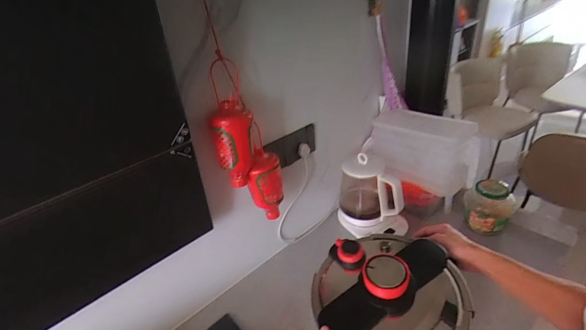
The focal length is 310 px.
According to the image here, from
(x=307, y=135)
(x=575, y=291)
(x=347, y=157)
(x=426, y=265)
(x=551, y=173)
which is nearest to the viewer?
(x=575, y=291)

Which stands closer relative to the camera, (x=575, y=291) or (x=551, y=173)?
(x=575, y=291)

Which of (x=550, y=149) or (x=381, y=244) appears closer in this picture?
(x=381, y=244)

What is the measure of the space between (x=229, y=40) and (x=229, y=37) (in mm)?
12

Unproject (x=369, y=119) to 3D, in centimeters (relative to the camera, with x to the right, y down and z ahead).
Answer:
(27.4, -16.5, 110.4)

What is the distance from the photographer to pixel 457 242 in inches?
23.60

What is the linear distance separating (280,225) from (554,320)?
64.4 cm

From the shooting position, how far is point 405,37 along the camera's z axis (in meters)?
1.086

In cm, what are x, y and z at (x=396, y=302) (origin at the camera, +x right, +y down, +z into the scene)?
(17.1, 22.7, 50.8)

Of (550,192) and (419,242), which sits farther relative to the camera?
(550,192)

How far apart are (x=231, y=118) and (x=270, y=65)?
33.2 cm

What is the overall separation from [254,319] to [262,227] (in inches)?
9.86

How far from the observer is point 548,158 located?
1.359 m

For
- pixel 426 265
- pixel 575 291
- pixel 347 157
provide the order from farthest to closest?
pixel 347 157 → pixel 426 265 → pixel 575 291

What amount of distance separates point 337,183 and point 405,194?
0.223 metres

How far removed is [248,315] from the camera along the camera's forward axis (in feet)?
2.538

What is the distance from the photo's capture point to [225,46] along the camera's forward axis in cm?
72.2

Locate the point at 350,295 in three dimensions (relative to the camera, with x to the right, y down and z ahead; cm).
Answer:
(9.9, 22.3, 52.5)

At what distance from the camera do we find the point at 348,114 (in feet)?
3.392

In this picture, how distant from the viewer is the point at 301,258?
945 millimetres

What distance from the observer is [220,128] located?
0.579 m

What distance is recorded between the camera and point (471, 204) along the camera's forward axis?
2.984ft
